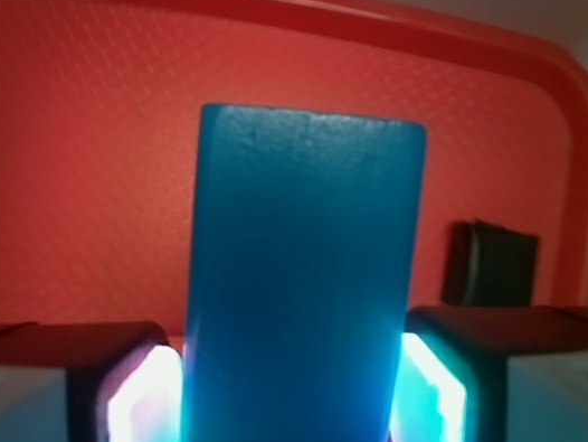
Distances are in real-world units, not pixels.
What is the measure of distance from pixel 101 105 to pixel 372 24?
17.4cm

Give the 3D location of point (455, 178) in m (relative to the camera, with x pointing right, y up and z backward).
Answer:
(0.106, 0.028, -0.244)

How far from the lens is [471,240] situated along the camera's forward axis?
8.33 inches

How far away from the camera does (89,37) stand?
0.210m

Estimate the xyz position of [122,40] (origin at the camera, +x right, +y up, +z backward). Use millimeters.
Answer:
(-105, 111, -213)

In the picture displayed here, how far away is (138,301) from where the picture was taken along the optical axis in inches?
8.70

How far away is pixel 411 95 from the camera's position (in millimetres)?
238

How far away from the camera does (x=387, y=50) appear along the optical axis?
0.235 meters

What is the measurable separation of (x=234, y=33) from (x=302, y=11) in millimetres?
44

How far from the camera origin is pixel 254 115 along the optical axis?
6.2 cm

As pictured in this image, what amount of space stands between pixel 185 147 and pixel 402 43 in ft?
0.499

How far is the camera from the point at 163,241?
22.2cm

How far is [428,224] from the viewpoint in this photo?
0.241 metres

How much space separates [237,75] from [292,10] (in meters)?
0.051

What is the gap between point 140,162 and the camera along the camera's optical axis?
0.218 meters

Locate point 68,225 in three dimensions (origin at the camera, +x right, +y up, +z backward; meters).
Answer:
(-0.137, -0.003, -0.214)

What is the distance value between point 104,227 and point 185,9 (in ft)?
0.469

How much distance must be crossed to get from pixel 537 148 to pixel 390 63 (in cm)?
11.6
